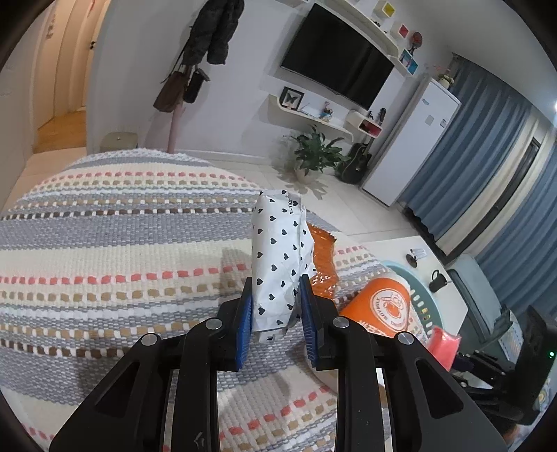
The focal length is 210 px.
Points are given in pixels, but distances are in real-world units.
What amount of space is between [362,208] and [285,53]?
1.660 metres

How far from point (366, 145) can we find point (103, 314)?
2590mm

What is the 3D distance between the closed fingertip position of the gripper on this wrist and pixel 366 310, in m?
0.076

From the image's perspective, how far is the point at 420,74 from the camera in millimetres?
1617

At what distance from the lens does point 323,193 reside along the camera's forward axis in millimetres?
1980

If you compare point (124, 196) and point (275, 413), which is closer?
point (275, 413)

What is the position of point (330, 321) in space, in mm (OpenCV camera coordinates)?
(21, 37, 79)

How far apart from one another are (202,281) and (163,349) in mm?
96

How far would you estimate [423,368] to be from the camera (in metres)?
0.047

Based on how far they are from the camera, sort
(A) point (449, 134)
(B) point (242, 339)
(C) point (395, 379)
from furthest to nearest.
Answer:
1. (A) point (449, 134)
2. (B) point (242, 339)
3. (C) point (395, 379)

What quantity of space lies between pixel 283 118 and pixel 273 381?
1.835 metres

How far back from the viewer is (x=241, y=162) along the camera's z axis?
5.841 feet

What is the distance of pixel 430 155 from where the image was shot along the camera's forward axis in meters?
2.041

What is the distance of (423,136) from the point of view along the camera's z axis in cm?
180.8

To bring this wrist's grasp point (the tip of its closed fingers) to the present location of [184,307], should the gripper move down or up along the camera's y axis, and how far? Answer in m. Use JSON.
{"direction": "down", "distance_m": 0.020}

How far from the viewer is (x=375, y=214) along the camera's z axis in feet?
7.171

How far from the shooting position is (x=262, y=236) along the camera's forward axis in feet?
0.392

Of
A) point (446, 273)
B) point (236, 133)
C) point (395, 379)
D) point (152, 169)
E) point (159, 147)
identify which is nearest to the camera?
point (395, 379)

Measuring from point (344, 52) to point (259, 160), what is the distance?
1.242 m

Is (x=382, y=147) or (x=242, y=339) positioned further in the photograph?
(x=382, y=147)

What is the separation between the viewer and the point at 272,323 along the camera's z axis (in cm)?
10.2

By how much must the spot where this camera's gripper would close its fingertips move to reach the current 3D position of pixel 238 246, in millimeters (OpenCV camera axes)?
(-36, -19, 64)

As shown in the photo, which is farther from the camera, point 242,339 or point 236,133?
point 236,133

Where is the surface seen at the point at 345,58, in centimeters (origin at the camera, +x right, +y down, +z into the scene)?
(55.2, -141.5, 128.0)

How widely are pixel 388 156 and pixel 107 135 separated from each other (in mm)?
2637

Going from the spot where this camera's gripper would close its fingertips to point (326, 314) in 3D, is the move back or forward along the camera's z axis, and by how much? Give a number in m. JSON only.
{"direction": "back", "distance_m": 0.046}

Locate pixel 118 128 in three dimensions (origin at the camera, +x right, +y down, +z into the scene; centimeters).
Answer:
(-113.9, -72.3, 107.0)
